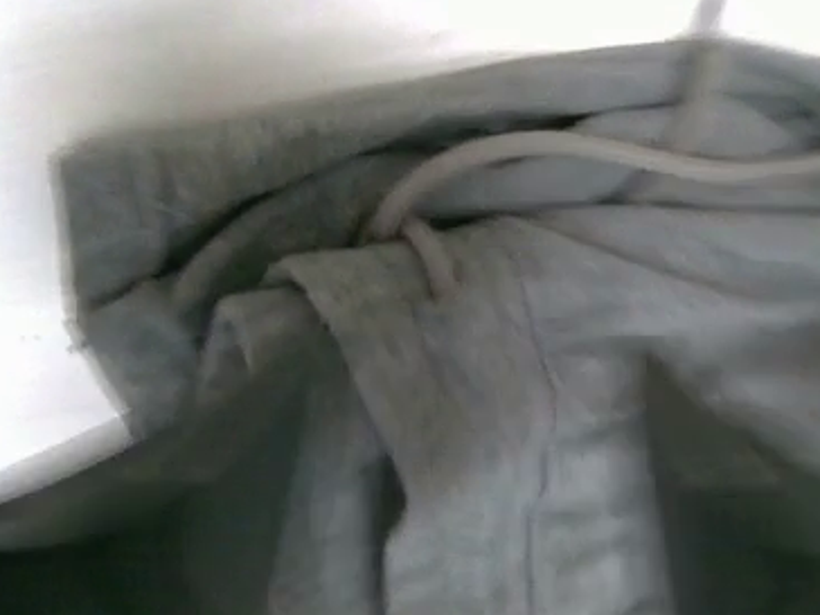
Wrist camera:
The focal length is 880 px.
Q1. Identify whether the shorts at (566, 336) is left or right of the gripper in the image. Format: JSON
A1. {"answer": "right"}

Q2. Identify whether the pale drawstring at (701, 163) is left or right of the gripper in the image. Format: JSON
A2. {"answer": "right"}

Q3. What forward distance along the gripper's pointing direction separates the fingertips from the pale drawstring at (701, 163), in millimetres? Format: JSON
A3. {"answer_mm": 85}

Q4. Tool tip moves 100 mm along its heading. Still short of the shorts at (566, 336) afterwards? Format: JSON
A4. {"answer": false}

